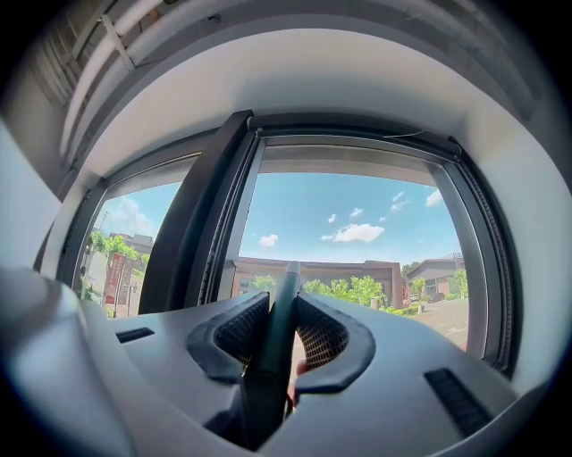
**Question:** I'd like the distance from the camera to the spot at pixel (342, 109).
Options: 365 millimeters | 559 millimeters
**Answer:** 365 millimeters

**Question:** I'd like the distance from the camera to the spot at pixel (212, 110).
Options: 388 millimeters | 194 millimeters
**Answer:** 388 millimeters

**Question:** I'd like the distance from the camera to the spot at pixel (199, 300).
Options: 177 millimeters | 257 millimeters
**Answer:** 177 millimeters

